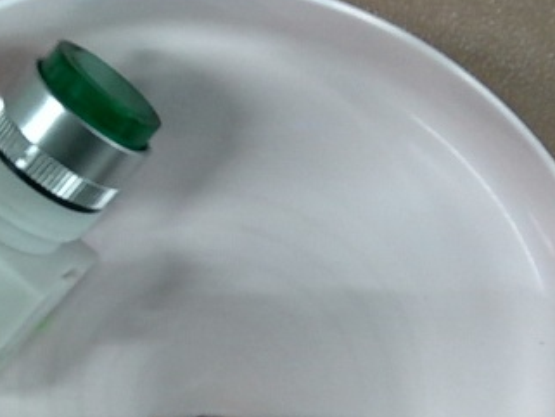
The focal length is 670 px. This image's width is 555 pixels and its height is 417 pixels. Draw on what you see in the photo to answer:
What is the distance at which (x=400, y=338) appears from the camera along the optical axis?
14.5 centimetres

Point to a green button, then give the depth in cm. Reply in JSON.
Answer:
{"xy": [4, 229], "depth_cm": 12.3}

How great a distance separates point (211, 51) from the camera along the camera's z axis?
5.21 inches

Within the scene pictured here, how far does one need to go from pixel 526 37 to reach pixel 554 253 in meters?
0.044

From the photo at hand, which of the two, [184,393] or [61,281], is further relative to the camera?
[184,393]

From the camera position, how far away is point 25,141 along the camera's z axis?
0.118 m

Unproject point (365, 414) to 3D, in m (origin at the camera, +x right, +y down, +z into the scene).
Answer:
(0.020, 0.047, 0.150)

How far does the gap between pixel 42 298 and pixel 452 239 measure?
0.267ft

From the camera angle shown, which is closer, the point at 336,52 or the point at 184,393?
the point at 336,52

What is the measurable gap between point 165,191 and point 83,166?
0.026 metres

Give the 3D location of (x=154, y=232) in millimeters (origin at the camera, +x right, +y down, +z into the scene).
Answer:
(-26, 5, 147)

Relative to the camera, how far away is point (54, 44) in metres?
0.131

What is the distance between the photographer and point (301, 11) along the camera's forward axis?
123 millimetres

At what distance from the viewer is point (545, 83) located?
0.136 meters

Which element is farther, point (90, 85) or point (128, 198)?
point (128, 198)

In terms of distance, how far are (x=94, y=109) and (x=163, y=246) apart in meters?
0.039

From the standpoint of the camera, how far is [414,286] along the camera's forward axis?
14.2cm

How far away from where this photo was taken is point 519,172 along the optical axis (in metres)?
0.128
